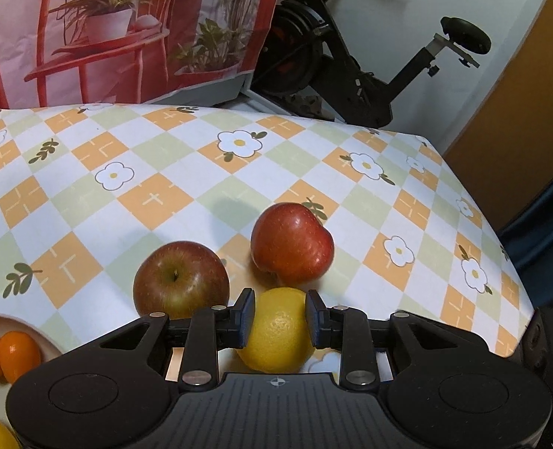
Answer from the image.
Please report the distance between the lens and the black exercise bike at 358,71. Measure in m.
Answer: about 0.888 metres
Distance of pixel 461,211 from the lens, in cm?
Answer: about 39.2 centimetres
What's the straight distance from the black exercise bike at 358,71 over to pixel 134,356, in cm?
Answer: about 107.5 centimetres
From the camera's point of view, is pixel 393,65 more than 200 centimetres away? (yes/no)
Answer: no
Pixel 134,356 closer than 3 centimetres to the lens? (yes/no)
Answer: no
